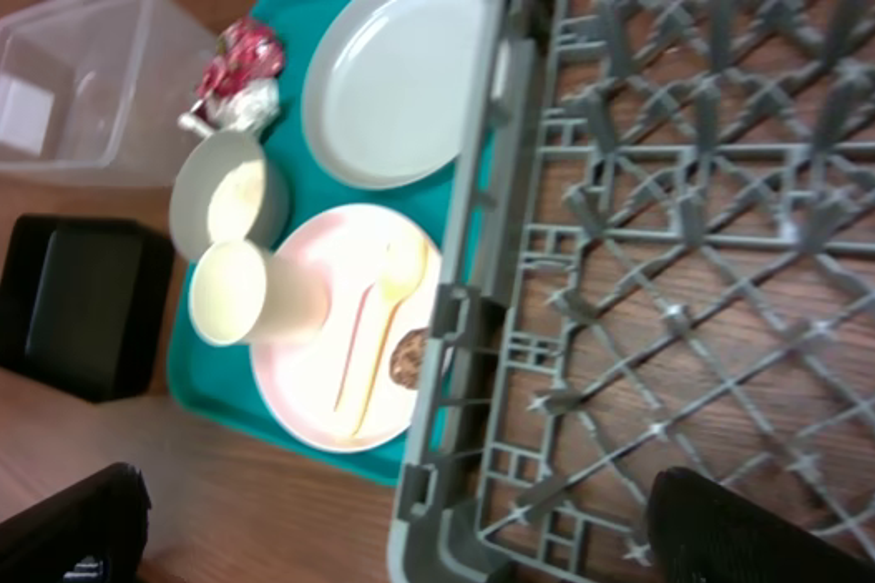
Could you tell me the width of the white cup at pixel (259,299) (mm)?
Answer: Approx. 68 mm.
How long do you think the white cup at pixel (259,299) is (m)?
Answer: Approx. 0.104 m.
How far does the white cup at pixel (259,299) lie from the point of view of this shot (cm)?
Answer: Approx. 36.9 cm.
